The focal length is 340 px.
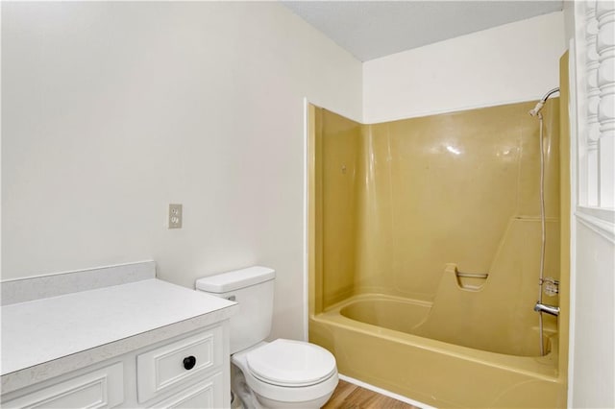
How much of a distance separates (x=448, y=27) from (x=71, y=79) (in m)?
2.40

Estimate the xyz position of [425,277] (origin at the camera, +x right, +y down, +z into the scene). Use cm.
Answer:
(94, 59, 269)

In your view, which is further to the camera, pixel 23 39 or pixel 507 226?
pixel 507 226

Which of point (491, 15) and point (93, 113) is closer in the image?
point (93, 113)

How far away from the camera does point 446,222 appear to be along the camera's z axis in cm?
263

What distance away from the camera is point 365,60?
300 centimetres

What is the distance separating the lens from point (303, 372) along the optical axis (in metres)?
1.51

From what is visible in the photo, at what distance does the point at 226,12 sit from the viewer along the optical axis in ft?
6.03

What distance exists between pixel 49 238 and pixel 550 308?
2353 mm

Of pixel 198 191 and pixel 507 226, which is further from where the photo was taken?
pixel 507 226

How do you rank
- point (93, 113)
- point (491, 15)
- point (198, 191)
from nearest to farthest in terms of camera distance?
point (93, 113) < point (198, 191) < point (491, 15)

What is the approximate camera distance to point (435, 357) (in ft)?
6.20

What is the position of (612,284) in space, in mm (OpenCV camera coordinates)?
(700, 184, 774)

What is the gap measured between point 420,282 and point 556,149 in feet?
4.35

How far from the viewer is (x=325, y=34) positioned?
2568 millimetres

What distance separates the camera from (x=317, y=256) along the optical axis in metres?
2.46

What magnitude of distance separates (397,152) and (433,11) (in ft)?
3.43

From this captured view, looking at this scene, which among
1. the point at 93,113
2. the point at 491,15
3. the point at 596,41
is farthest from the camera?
the point at 491,15

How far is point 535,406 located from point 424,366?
53 centimetres

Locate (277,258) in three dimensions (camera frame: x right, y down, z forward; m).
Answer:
(-0.20, 0.35, 2.19)

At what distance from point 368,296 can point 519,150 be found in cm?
159

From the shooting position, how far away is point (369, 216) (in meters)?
2.96

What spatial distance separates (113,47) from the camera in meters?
1.38
